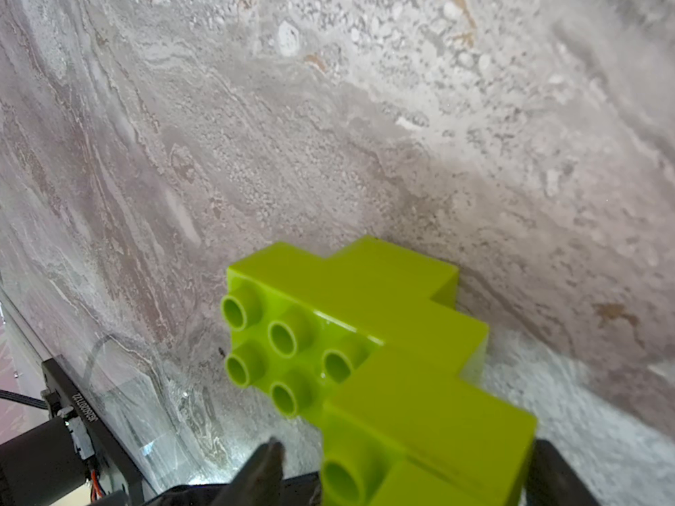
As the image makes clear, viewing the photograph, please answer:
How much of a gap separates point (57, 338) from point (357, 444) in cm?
48.6

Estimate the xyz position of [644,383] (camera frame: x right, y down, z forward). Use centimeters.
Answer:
(6.8, 2.7, 9.5)

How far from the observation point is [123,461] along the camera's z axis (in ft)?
1.371

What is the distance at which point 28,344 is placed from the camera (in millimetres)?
599

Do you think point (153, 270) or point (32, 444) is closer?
point (153, 270)

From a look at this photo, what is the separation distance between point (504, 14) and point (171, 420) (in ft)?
1.006

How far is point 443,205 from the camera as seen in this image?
0.394 feet

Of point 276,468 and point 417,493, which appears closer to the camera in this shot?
point 417,493

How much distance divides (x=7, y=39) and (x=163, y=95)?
0.230m

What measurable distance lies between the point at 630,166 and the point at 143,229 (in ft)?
0.814

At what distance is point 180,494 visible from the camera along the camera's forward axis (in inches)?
7.72

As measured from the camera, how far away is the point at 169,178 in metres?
0.230

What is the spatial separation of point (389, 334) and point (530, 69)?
6.2 cm

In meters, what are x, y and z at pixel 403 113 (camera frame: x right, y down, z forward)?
(0.019, -0.036, 0.121)

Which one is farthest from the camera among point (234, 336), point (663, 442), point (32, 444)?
point (32, 444)

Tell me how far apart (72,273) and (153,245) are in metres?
0.166

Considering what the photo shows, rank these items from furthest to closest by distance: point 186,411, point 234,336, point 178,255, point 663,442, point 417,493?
point 186,411, point 178,255, point 234,336, point 663,442, point 417,493

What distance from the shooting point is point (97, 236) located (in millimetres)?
329

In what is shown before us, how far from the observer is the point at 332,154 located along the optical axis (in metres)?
0.145

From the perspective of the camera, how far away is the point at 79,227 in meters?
0.349

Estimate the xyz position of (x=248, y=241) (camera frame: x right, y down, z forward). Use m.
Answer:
(-0.035, -0.005, 0.196)

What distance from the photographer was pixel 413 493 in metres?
0.070
